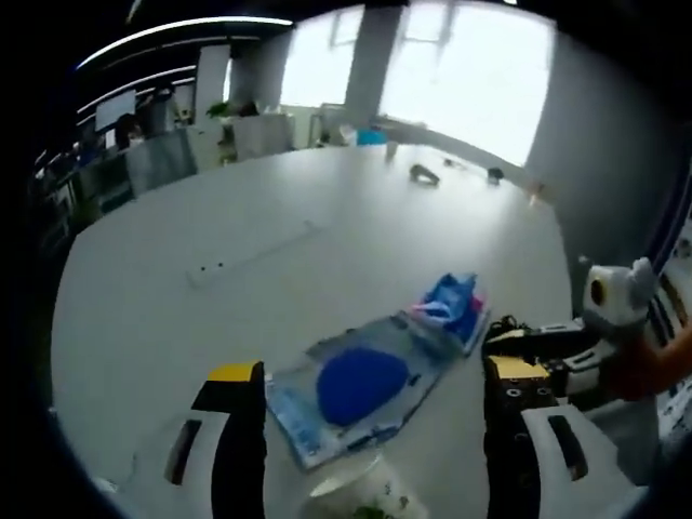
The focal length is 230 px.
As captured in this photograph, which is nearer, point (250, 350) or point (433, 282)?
point (250, 350)

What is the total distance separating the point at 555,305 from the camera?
40.8 centimetres

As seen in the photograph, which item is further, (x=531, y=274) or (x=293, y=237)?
(x=531, y=274)

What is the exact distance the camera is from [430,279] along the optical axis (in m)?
0.40

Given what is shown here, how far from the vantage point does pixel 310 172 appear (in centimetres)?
71.7

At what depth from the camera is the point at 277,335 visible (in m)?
0.26

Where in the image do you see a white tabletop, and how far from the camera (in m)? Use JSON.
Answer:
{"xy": [216, 238], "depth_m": 0.382}

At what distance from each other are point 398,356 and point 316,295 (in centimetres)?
14.5

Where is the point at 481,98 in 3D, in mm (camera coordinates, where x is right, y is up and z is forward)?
(1101, 1621, 1575)

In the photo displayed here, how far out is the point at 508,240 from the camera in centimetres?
60.4

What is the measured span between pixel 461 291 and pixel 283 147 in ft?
4.97

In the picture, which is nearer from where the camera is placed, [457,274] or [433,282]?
[433,282]

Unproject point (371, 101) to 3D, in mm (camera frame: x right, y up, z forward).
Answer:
(43, 2035, 2292)

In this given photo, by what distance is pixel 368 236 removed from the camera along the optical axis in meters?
0.47

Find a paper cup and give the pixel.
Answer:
(357, 500)

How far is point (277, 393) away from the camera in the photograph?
19.0 cm

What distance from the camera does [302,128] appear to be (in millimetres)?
3113

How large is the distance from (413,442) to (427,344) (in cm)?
12.6

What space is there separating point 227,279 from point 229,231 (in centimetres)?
14.2
